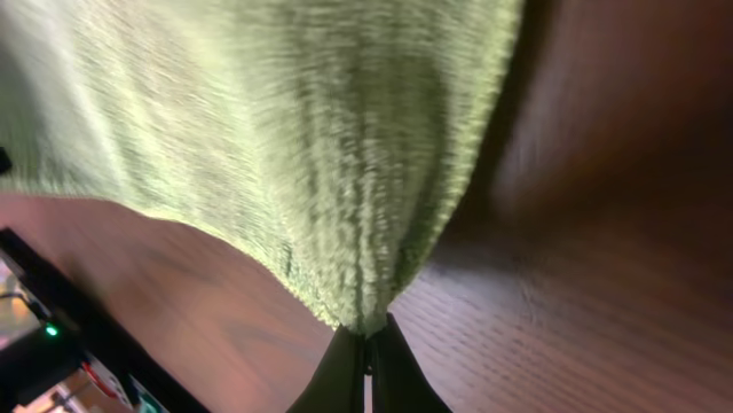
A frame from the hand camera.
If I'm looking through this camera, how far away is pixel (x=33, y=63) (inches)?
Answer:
7.3 inches
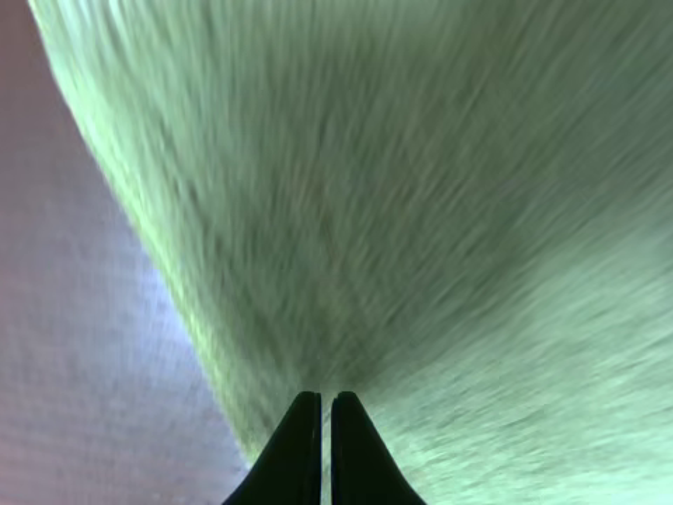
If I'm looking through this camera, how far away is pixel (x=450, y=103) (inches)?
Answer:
3.0 inches
